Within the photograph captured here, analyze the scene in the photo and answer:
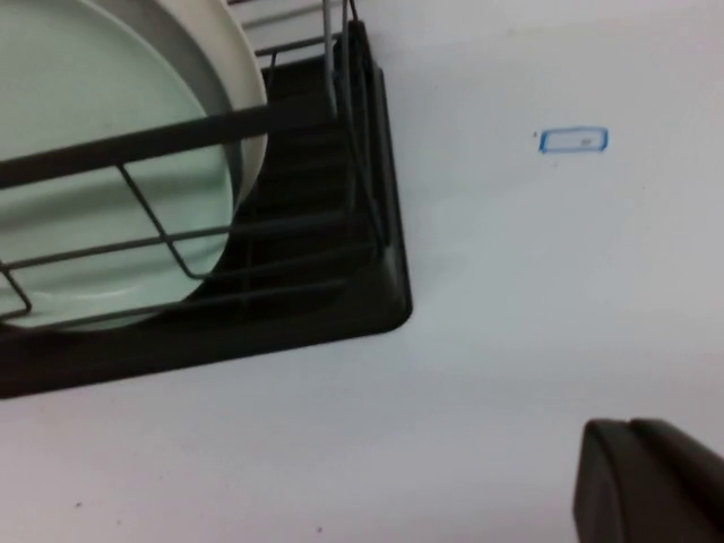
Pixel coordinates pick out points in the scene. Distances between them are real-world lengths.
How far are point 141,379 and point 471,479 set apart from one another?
6.79 inches

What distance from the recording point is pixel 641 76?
454 mm

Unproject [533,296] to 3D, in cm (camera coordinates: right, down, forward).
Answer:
(8.5, 0.5, 33.8)

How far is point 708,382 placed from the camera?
0.941ft

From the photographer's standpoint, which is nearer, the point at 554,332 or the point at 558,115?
the point at 554,332

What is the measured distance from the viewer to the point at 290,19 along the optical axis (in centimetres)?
52.2

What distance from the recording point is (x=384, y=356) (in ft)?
1.08

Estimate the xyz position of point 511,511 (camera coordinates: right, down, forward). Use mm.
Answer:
(58, 86, 263)

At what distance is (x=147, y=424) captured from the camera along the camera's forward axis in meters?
0.33

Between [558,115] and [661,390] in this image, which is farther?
[558,115]

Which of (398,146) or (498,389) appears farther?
(398,146)

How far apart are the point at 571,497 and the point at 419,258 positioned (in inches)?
6.04

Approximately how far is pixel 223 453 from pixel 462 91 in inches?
12.07

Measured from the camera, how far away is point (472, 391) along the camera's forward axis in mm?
305

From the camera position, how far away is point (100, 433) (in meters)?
0.33

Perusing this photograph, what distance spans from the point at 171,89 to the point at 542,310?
0.662 feet

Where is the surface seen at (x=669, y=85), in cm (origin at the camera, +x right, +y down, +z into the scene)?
(19.7, -12.8, 44.2)

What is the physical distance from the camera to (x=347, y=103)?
29.7 cm

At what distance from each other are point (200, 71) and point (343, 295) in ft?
0.40

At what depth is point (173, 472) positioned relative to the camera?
0.31 m

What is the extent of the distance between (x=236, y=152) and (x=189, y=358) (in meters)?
0.10
